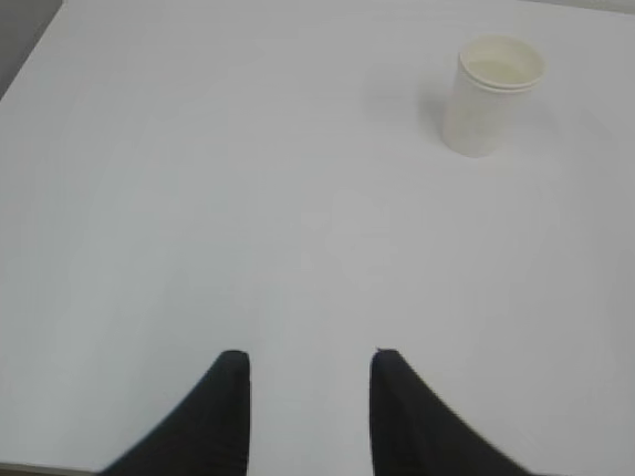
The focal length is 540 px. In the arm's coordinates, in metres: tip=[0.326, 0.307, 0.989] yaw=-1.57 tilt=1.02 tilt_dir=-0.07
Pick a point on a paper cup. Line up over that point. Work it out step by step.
Paper cup: pixel (501, 66)
Where the gripper would land: below the picture
Error right in the picture ≈ 0.186 m
Error up in the picture ≈ 0.363 m
Picture right, in the arm's axes = (cos(yaw), sin(yaw)) = (cos(-1.57), sin(-1.57)) = (0.001, -1.000)
Picture up, in the arm's axes = (-sin(yaw), cos(yaw)) = (1.000, 0.001)
Move = error right × picture right + error up × picture up = 0.186 × (0.001, -1.000) + 0.363 × (1.000, 0.001) = (0.363, -0.186) m
New position = tip + move = (0.326, 0.307) + (0.363, -0.186) = (0.689, 0.121) m
Distance to move = √(0.363² + (-0.186)²) = 0.408 m
Lined up before the move (within 0.02 m)? 0.408 ≥ 0.02, so no
